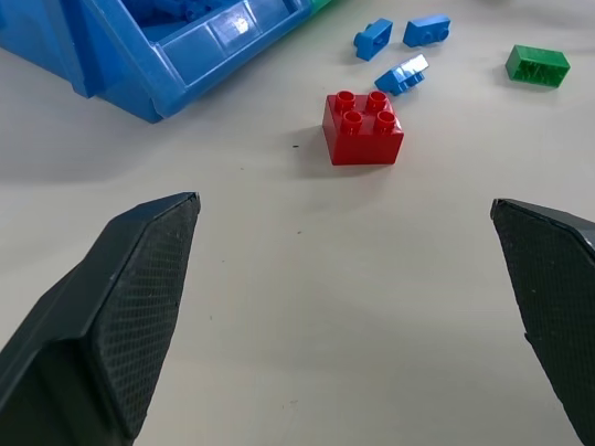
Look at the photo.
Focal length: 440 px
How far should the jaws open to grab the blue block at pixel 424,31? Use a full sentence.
The blue block at pixel 424,31 is roughly 1.7 centimetres across.

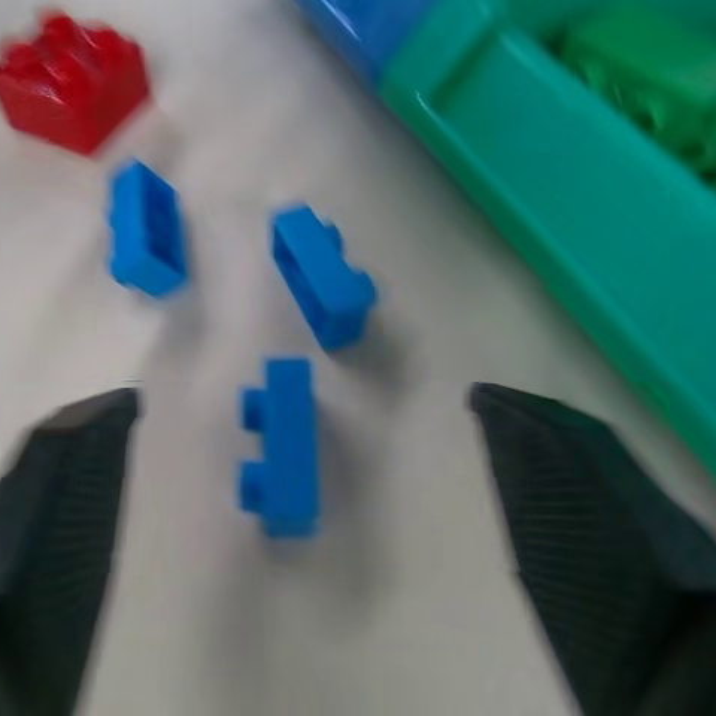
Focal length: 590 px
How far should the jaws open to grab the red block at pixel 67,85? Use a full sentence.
The red block at pixel 67,85 is roughly 3.8 centimetres across.

